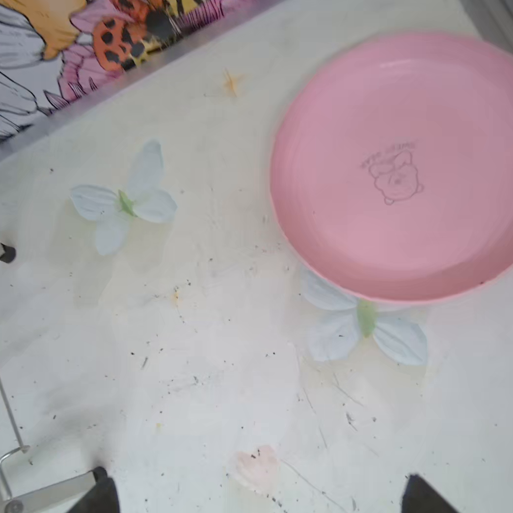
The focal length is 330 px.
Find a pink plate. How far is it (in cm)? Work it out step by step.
Location: (418, 168)
Endpoints: (418, 32), (418, 303)
Size in pixels = 303 − 32 = 271 px
True size ≈ 19.6 cm
Distance from the camera = focal length × true size ÷ size in pixels = 330 × 19.6 ÷ 271 = 23.9 cm
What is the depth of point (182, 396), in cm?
27.1
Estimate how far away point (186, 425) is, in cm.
26.6
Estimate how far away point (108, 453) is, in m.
0.277
